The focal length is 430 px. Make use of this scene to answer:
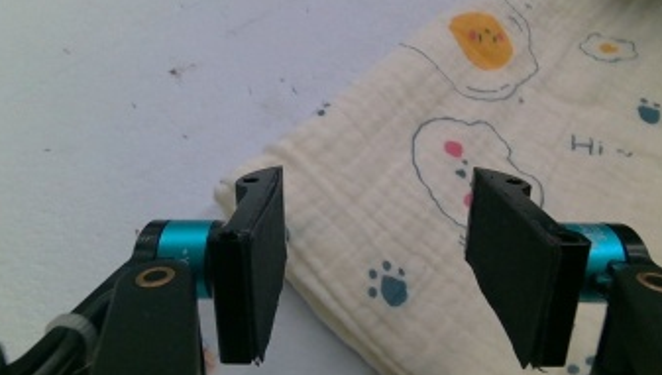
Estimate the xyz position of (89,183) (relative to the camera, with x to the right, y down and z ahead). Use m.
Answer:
(-0.094, -0.002, 0.167)

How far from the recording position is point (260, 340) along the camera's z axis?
0.08 meters

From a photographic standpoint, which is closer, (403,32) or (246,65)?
(246,65)

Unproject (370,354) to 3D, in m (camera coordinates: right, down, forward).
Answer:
(0.012, 0.051, 0.131)

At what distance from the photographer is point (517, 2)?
0.23 metres

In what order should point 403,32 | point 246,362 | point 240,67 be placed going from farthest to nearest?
point 403,32
point 240,67
point 246,362

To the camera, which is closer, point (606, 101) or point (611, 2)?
point (606, 101)

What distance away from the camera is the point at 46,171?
0.554ft

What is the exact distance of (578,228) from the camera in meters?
0.08

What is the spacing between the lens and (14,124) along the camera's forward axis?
7.16 inches

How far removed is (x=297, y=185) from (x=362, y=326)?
0.169ft

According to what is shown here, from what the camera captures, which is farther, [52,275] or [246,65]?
[246,65]

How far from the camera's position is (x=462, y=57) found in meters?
0.20

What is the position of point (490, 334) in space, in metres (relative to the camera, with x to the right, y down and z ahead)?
(0.053, 0.049, 0.140)

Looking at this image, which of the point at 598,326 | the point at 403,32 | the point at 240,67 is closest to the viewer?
the point at 598,326

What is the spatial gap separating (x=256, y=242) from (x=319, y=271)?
0.216ft

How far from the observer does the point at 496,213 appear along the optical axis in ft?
0.30

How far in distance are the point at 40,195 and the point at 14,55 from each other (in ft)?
0.30

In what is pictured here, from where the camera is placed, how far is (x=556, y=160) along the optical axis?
0.19m

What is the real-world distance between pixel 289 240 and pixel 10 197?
110mm

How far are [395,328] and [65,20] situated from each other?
0.23 metres

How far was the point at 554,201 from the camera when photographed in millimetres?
173

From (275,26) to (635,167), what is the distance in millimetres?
191
